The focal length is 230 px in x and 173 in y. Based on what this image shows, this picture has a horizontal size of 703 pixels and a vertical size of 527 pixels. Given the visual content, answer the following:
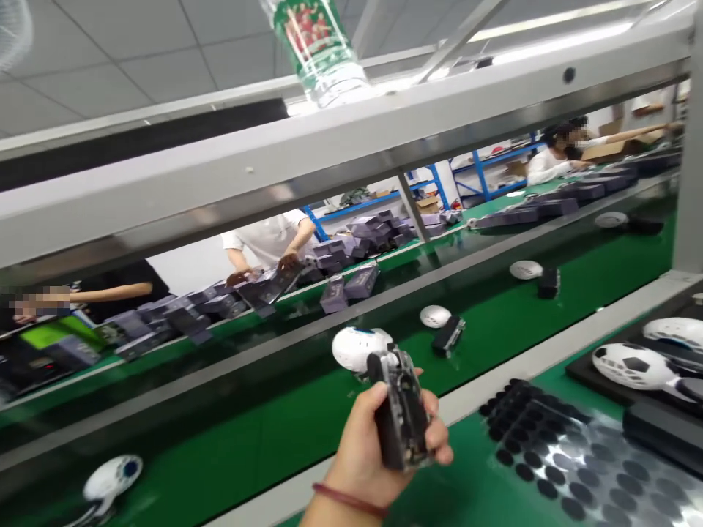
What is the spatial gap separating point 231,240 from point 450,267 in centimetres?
106.0

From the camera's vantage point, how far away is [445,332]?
0.452m

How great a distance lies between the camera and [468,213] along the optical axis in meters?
1.497

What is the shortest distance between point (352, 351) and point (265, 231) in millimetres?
1106

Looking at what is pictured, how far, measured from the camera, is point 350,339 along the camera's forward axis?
0.857 ft

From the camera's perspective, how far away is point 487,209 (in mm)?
1513

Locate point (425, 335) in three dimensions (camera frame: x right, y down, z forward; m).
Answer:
(0.156, 0.202, 0.484)

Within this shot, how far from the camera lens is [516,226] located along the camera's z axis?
1.099 m

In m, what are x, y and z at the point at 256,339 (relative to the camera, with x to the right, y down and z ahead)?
(-0.446, 0.479, 1.074)

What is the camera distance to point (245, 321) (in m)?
0.996

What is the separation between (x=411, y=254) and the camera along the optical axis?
4.247 feet

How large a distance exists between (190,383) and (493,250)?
1.108 m

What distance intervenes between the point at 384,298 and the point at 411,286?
11.6 cm

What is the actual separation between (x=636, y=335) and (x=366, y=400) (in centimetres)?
41.7

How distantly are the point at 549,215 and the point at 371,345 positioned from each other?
3.886 feet

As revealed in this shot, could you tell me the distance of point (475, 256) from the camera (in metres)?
0.855

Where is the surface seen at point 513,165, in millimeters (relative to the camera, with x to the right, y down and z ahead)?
(2765, -2215, 3999)

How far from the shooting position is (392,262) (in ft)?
3.785
